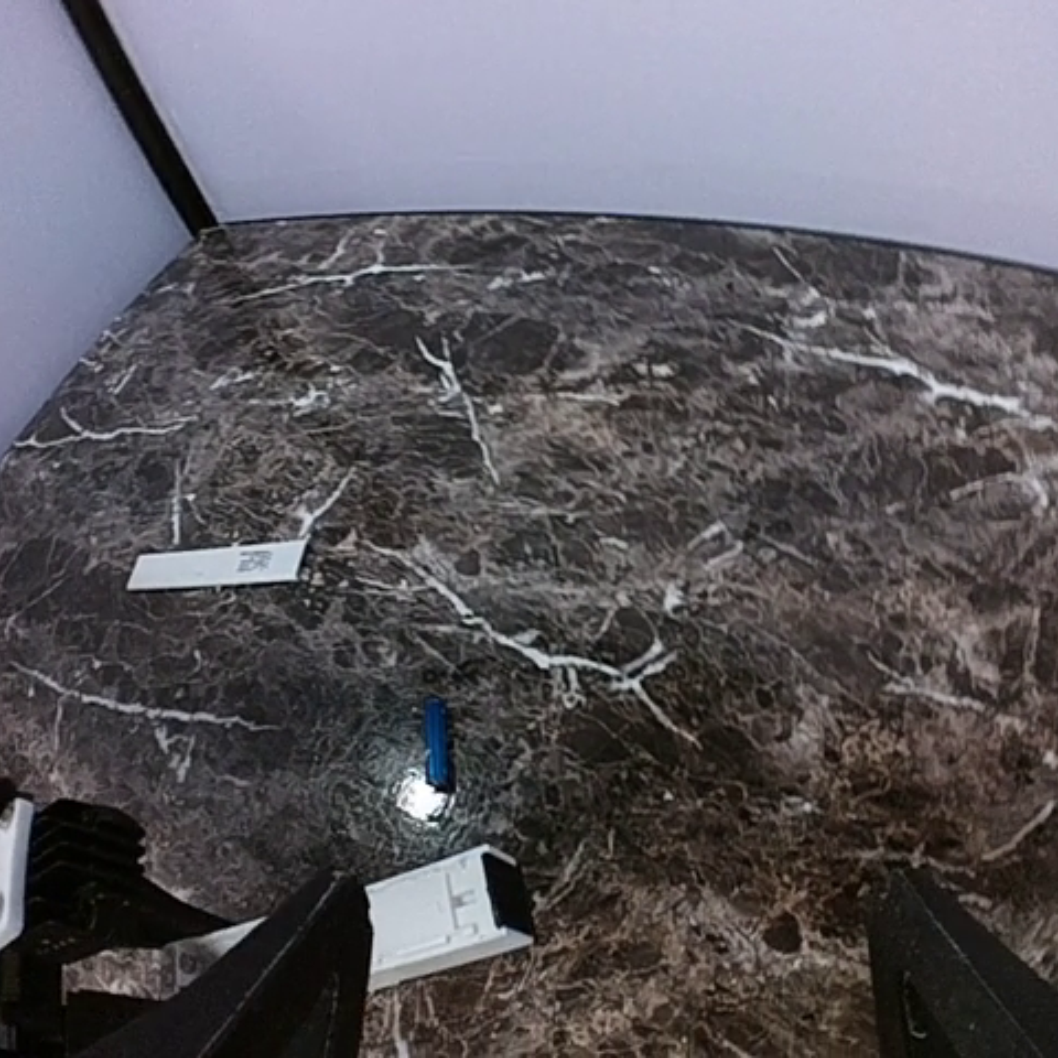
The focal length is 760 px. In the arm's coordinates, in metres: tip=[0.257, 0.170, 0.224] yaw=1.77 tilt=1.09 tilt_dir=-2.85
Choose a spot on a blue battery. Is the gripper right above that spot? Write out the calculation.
Blue battery: at (437, 715)
Spot straight below the gripper: (712, 976)
Offset right in the image ≈ -0.126 m
Offset up in the image ≈ 0.121 m
Image right, in the arm's axes = (cos(yaw), sin(yaw)) = (cos(1.77), sin(1.77)) = (-0.198, 0.980)
Image up, in the arm's axes = (-sin(yaw), cos(yaw)) = (-0.980, -0.198)
Move = offset right · image right + offset up · image up = -0.126 · (-0.198, 0.980) + 0.121 · (-0.980, -0.198) = (-0.094, -0.147) m
Goal = tip + move = (0.257, 0.170) + (-0.094, -0.147) = (0.163, 0.023) m
Distance to move = √((-0.094)² + (-0.147)²) = 0.174 m
Lined up (within 0.02 m)? 0.174 ≥ 0.02, so no
